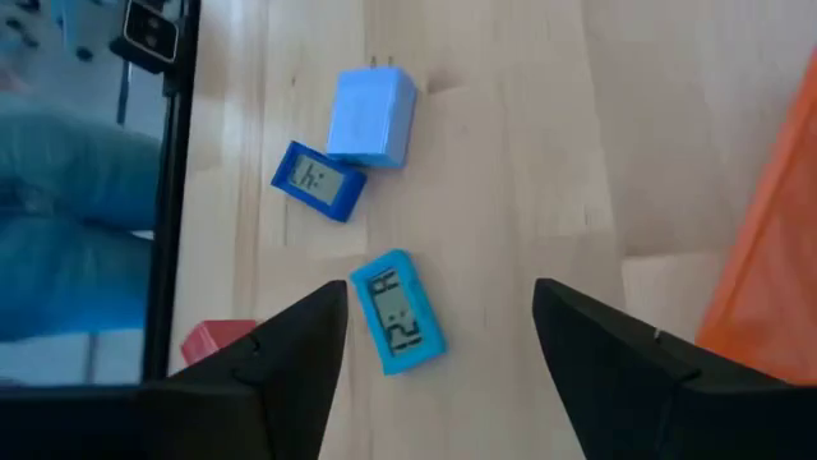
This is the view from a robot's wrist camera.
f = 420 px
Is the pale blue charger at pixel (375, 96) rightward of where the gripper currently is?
no
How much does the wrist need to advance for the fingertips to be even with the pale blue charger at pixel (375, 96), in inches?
6.4 inches
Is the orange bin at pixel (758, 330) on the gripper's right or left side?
right
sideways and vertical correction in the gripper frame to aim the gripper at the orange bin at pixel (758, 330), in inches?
right 5.3 inches / down 1.7 inches
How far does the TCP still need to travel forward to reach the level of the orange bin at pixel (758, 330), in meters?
0.049 meters
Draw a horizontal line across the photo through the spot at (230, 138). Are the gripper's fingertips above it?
no
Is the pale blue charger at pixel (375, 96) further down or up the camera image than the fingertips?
up
